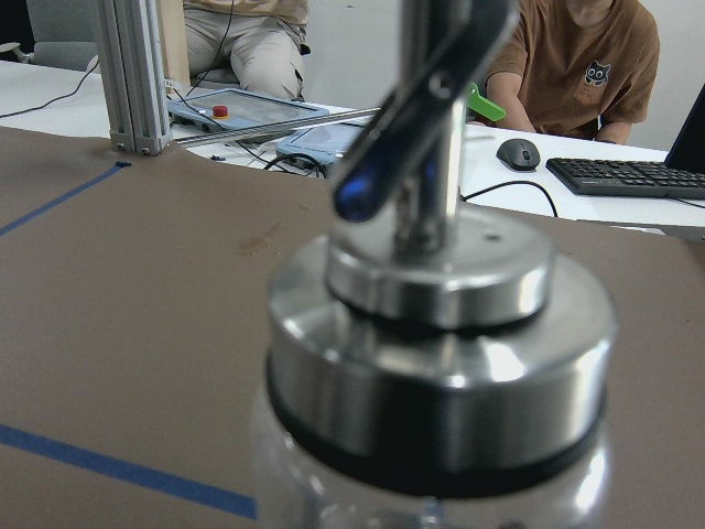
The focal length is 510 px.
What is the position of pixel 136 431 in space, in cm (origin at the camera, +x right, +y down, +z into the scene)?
(-11.8, 9.2, 27.6)

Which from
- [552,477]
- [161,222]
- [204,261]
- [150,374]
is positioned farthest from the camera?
[161,222]

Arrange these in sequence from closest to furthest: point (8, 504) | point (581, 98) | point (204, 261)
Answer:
point (8, 504)
point (204, 261)
point (581, 98)

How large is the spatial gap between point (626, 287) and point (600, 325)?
11.40 inches

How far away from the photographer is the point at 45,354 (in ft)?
1.053

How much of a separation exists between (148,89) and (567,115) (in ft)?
4.115

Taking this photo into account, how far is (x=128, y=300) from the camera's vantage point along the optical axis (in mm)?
374

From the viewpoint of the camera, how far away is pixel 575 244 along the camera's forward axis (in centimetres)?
49.8

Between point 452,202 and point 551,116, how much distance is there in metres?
1.484

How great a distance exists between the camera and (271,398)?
0.535 feet

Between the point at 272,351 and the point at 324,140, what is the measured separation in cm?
80.8

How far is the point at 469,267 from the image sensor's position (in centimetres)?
14.6

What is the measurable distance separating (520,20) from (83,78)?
1159 millimetres

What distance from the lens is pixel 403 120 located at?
0.132 meters

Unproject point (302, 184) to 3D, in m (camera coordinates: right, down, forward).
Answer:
(-0.058, -0.088, 0.575)

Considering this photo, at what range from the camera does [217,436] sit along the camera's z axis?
277mm

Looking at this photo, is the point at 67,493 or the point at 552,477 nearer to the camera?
the point at 552,477

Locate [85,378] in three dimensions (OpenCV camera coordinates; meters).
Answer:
(-0.162, 0.070, 0.306)

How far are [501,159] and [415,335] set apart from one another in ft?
3.013

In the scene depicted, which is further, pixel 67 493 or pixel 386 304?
pixel 67 493

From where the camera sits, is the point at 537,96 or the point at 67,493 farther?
the point at 537,96

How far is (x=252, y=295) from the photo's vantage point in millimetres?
389

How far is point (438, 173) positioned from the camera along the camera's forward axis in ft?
0.481
